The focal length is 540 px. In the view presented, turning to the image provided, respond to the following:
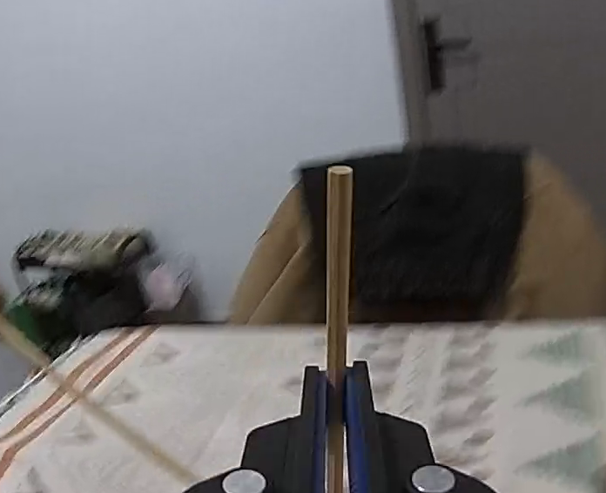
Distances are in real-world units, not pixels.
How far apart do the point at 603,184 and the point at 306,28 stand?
1.125 m

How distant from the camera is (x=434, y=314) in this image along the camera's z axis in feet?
2.109

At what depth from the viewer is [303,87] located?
1.737 meters

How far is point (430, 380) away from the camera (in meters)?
0.498

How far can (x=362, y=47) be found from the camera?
163.9 centimetres

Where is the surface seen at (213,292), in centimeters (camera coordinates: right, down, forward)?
(-35.7, 18.2, 211.7)

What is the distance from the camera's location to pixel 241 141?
1858 mm

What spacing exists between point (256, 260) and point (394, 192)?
214mm

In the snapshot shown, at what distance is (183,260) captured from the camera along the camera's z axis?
6.873 feet

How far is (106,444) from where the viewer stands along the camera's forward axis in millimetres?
465

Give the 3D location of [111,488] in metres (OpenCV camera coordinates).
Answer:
(-0.166, 0.207, 0.406)

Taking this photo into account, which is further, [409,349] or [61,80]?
[61,80]

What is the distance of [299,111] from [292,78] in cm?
11.2

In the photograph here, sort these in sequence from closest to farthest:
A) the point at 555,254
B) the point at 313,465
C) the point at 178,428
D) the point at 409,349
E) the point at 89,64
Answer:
the point at 313,465
the point at 178,428
the point at 409,349
the point at 555,254
the point at 89,64

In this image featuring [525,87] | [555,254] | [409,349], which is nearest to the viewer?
[409,349]

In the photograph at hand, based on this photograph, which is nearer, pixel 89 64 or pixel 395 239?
pixel 395 239

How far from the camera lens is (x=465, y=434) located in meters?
0.412

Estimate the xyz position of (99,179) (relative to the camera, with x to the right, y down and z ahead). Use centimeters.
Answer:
(-83.2, -26.9, 206.7)

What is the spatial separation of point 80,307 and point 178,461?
1740 millimetres

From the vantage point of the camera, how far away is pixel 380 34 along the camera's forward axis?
160.7 centimetres

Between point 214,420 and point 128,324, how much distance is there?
64.00 inches

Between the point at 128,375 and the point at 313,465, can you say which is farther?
the point at 128,375

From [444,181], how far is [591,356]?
0.301 meters
